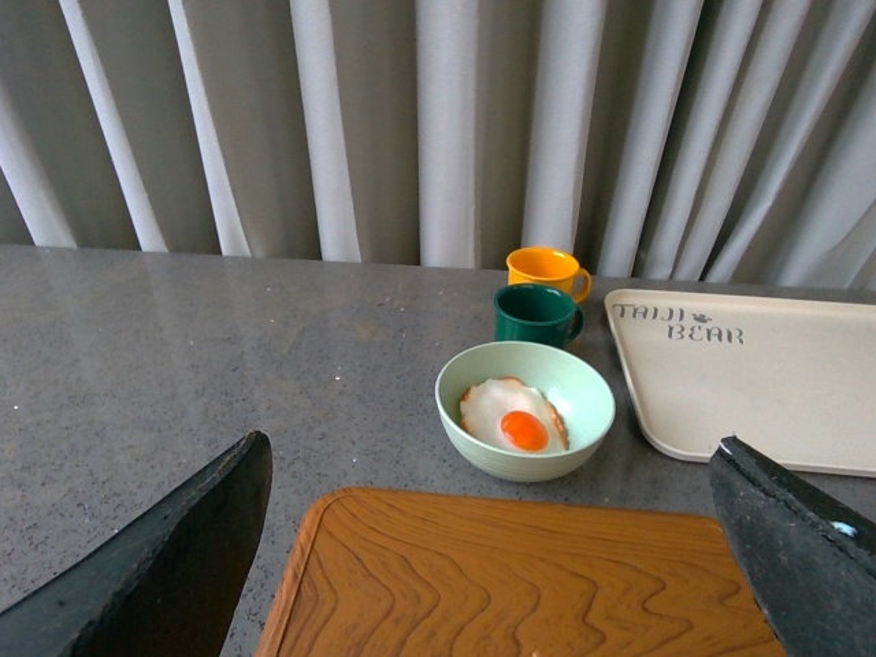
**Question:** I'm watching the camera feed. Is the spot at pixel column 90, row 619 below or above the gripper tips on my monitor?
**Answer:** Below.

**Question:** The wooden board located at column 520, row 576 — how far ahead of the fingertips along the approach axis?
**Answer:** Roughly 12.7 centimeters.

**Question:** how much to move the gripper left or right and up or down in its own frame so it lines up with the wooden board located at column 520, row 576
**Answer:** 4.0 centimeters right / 21.0 centimeters down.

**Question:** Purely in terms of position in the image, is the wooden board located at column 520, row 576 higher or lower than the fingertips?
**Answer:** Lower.

